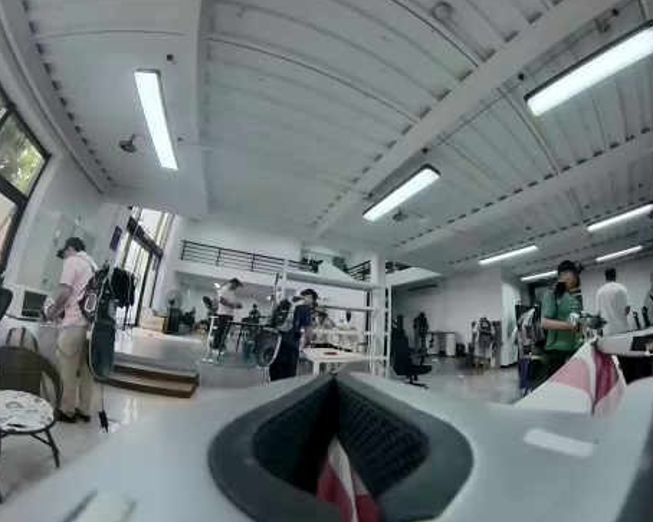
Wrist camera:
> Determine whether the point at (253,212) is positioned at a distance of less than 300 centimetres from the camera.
Nope.
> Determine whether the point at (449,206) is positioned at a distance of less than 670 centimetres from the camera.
Yep.
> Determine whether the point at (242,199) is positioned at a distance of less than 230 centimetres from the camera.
Nope.
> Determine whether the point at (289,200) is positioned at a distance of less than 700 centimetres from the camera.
Yep.
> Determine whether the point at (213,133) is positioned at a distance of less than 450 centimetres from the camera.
Yep.
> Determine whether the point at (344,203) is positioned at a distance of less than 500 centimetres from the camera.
Yep.
